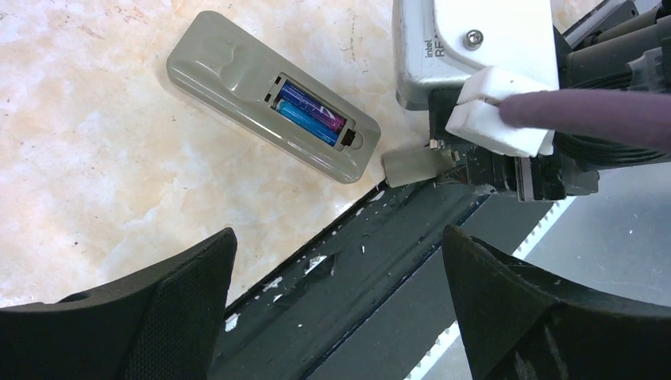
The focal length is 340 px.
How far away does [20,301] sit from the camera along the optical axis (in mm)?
166

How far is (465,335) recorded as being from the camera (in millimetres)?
122

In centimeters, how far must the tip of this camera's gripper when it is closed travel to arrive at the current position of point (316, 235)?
8.6

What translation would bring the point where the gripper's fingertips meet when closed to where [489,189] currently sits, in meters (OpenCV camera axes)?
(0.066, -0.020, 0.003)

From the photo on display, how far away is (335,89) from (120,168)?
14.2cm

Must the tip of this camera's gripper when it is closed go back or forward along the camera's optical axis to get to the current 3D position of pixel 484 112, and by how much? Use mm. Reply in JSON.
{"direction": "back", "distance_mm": 58}

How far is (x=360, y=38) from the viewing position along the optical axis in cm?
25.0

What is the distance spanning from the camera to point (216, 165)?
20.6 cm

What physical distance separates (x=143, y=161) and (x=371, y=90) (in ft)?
0.515

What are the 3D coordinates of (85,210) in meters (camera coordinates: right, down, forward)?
(-0.135, 0.011, 0.179)

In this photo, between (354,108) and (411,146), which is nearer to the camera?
(354,108)

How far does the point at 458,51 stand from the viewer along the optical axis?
0.317 ft

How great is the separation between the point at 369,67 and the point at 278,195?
11.6 centimetres

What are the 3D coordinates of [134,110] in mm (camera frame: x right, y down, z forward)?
(-116, -45, 190)

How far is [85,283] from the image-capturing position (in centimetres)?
17.7

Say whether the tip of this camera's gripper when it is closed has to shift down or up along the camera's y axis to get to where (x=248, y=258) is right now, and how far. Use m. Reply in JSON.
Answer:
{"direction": "down", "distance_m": 0.023}

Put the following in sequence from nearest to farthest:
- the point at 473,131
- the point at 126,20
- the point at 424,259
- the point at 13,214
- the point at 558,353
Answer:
the point at 558,353
the point at 473,131
the point at 13,214
the point at 126,20
the point at 424,259

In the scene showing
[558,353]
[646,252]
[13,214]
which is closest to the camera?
[558,353]

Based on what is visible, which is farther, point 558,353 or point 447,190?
point 447,190

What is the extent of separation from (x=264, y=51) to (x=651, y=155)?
19.4 cm

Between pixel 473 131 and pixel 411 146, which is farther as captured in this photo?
pixel 411 146

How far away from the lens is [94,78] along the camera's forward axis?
7.23 inches

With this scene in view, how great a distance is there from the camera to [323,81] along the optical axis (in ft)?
0.775

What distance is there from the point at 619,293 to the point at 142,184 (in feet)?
1.427

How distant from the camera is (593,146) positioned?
0.139 m

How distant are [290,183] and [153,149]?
82 mm

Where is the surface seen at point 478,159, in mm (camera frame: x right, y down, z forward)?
(59, -13, 148)
